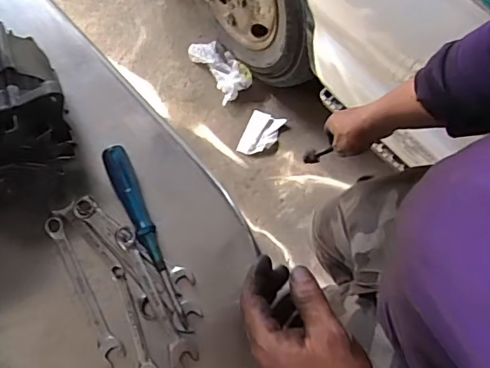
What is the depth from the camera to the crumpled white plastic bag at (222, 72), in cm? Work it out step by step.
Opposite edges: (192, 43), (234, 100)
Physical size parallel to the image plane ≈ 24.5 cm
Apparent size = sqrt((234 - 192)^2 + (100 - 43)^2) = 71 px
Focal length ≈ 470 px
Distance from the camera = focal length * physical size / apparent size = 470 * 24.5 / 71 = 162.2 cm
